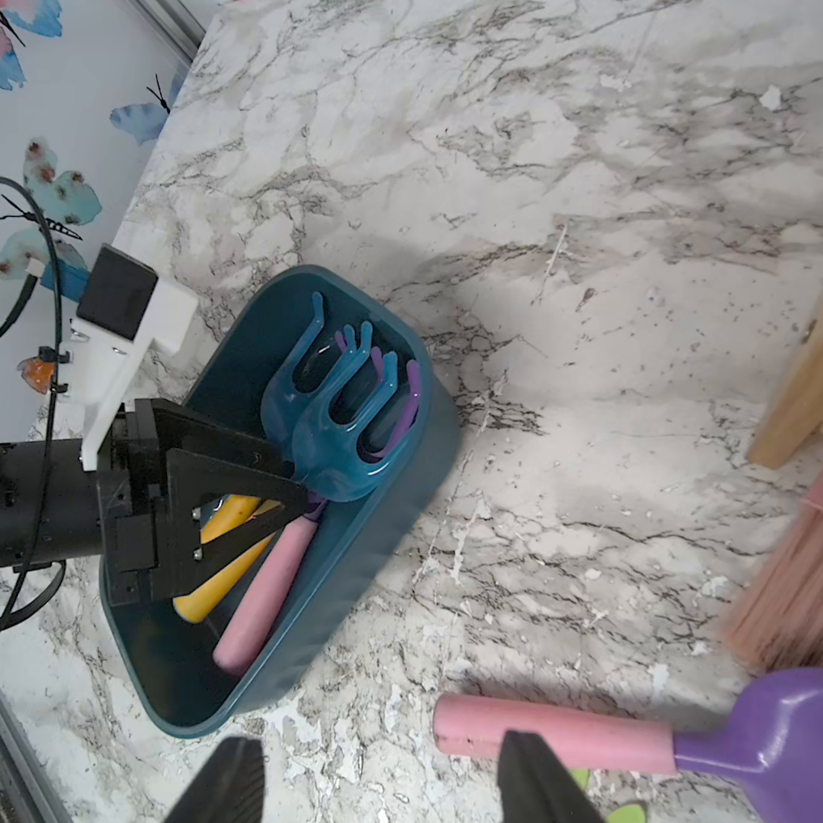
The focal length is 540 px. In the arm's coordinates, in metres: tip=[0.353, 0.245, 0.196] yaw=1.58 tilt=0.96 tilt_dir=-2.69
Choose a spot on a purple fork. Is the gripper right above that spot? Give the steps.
Purple fork: at (761, 736)
Spot straight below the gripper: (572, 723)
Error right in the picture: about 0.065 m
Error up in the picture: about -0.002 m
Picture right, in the arm's axes = (cos(yaw), sin(yaw)) = (cos(1.58), sin(1.58)) = (-0.009, 1.000)
Picture up, in the arm's axes = (-sin(yaw), cos(yaw)) = (-1.000, -0.009)
Move = error right * picture right + error up * picture up = 0.065 * (-0.009, 1.000) + (-0.002) * (-1.000, -0.009) = (0.001, 0.065) m
Goal = tip + move = (0.353, 0.245) + (0.001, 0.065) = (0.354, 0.310) m
Distance to move = sqrt(0.001^2 + 0.065^2) = 0.065 m
Lined up (within 0.02 m)? 0.065 >= 0.02, so no
